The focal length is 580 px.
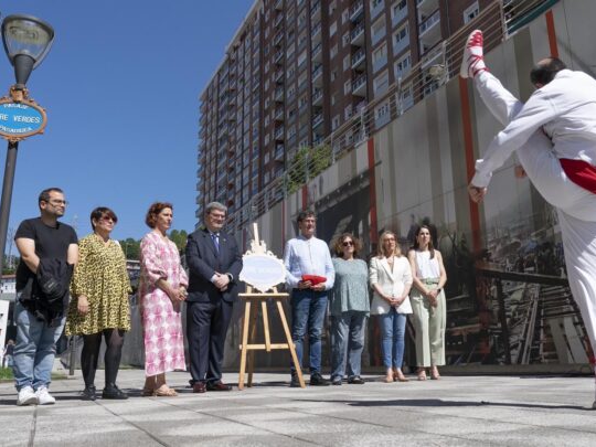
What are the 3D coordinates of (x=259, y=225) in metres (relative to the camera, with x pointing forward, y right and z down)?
(20.64, -1.36, 0.08)

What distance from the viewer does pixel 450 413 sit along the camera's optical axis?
2897 millimetres

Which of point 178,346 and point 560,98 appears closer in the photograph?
point 560,98

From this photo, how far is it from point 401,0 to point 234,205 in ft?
113

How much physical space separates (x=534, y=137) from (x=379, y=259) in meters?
4.09

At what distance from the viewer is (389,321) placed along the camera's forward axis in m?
7.06

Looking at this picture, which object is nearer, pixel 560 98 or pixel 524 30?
pixel 560 98

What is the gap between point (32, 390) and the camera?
4.75 meters

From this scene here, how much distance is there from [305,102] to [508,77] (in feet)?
142

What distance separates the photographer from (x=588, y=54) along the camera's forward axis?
7.40 meters

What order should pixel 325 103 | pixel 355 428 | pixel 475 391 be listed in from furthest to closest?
1. pixel 325 103
2. pixel 475 391
3. pixel 355 428

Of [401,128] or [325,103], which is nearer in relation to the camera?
[401,128]

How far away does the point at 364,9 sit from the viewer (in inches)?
1699

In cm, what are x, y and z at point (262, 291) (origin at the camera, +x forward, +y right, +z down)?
(673, -42, 79)

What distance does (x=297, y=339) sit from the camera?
6692 millimetres

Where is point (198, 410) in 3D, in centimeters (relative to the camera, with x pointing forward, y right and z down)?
(360, -62, 116)

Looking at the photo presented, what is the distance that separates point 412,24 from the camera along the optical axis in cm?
3676

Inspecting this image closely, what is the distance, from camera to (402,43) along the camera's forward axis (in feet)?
125

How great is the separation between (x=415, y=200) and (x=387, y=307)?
4248mm

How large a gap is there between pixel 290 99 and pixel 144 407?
5205cm

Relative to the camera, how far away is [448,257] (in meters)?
9.86

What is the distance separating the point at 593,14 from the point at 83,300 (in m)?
6.95

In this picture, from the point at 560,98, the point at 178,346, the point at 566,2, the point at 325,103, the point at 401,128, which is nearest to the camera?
the point at 560,98
